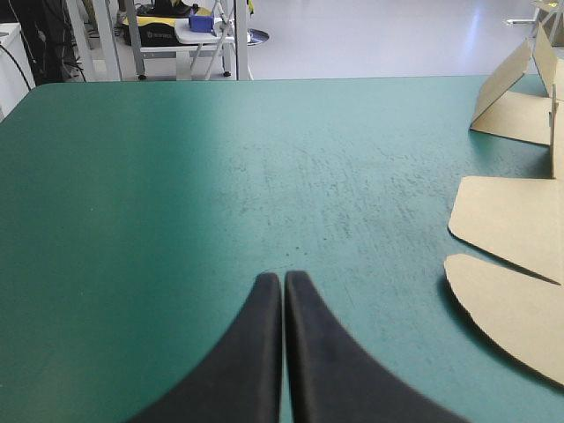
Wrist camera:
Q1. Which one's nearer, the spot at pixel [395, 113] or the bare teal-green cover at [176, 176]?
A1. The bare teal-green cover at [176, 176].

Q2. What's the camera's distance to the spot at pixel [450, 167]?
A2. About 53.7 centimeters.

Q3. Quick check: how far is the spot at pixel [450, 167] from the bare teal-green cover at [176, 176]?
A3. About 33.1 centimeters.

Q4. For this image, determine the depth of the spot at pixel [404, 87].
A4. About 75.0 centimeters.

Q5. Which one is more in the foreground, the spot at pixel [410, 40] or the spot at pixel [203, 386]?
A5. The spot at pixel [203, 386].

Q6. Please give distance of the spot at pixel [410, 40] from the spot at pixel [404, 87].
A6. About 270.5 centimeters.

